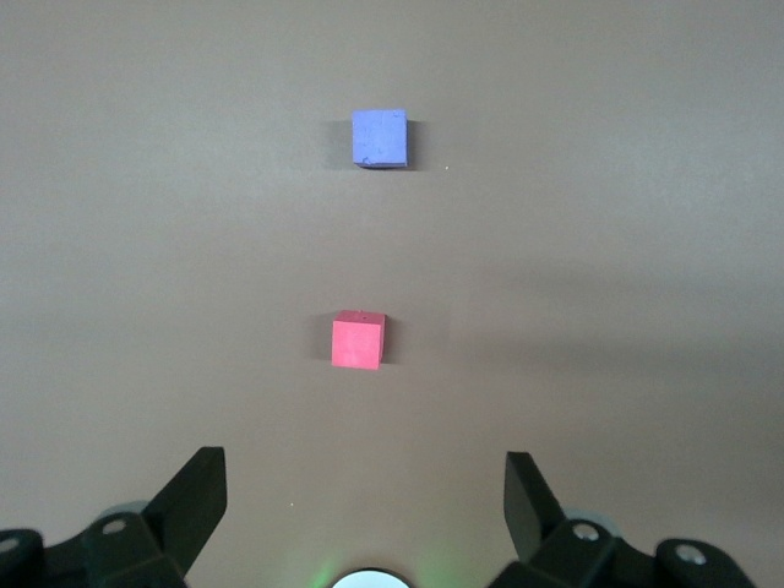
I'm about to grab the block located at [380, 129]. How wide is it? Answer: About 6.1 centimetres, judging by the image.
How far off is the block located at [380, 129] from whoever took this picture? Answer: 54.5 centimetres from the camera.
